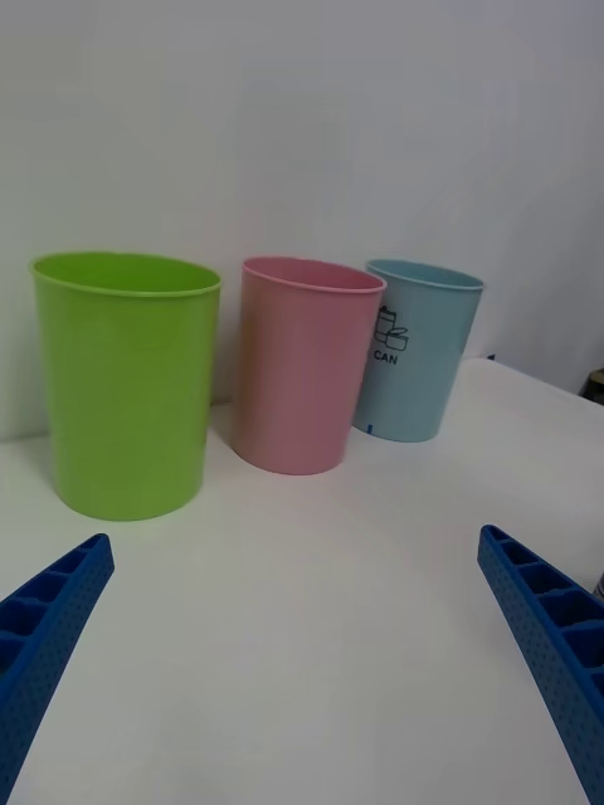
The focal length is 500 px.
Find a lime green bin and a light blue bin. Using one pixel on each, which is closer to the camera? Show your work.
Lime green bin: at (125, 384), depth ≈ 39.5 cm
Light blue bin: at (414, 354), depth ≈ 60.2 cm
Compare the depths: 39.5 < 60.2
Closer to the camera: lime green bin
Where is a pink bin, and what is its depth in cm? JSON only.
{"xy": [306, 364], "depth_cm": 49.2}
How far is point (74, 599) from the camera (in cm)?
12.3
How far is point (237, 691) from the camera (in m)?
0.319
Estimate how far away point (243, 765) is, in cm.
28.1
